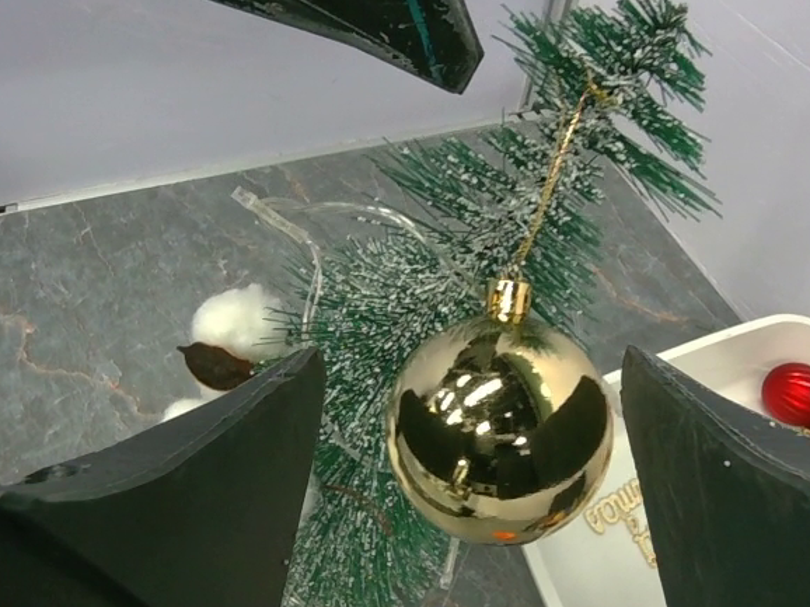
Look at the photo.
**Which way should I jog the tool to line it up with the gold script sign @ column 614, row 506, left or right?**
Should be right.

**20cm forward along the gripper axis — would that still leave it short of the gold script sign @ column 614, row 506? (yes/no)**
No

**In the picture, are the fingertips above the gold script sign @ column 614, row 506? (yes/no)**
Yes.

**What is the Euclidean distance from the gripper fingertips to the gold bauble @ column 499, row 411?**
Distance is 32mm.

